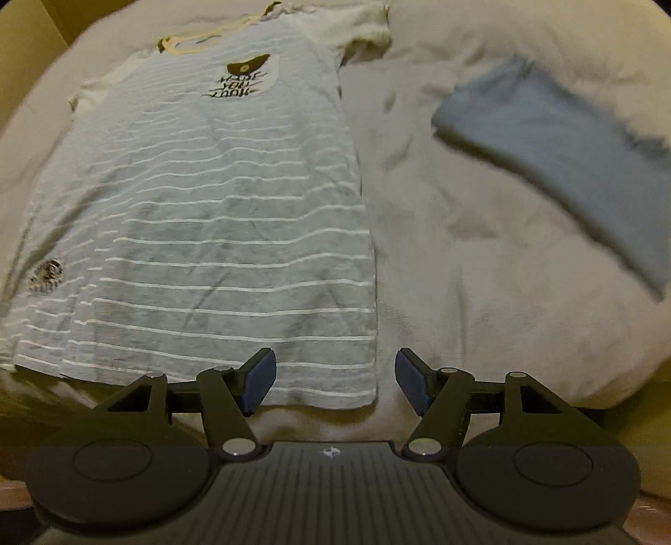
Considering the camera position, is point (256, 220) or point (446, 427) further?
point (256, 220)

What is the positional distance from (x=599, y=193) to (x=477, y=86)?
16.6cm

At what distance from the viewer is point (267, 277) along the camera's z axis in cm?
21.2

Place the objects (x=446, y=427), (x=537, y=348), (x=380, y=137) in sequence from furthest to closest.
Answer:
(x=380, y=137) → (x=537, y=348) → (x=446, y=427)

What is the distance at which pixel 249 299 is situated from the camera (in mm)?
210

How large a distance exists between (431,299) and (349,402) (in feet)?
0.281

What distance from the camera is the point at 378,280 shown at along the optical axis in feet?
0.680

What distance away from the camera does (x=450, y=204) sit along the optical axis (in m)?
0.219

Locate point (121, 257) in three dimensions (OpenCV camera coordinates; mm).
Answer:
(-189, -25, 225)

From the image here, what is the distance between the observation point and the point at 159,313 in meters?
0.210

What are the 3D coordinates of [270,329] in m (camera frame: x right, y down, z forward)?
(-0.045, 0.028, 0.202)

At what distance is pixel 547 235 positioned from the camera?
20.6 centimetres

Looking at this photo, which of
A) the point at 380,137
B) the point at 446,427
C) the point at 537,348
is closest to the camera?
the point at 446,427

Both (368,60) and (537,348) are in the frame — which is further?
(368,60)

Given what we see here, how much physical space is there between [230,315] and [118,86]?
1.698 feet

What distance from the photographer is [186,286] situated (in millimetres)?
214

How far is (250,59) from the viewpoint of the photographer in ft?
1.077

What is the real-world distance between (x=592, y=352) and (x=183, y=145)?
0.405 metres

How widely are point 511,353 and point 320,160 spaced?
20.2 centimetres

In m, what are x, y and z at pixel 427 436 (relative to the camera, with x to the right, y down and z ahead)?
(0.020, 0.033, 0.062)

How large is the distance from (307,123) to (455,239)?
163 millimetres

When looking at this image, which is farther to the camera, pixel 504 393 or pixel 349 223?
pixel 349 223

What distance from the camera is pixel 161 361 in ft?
0.654
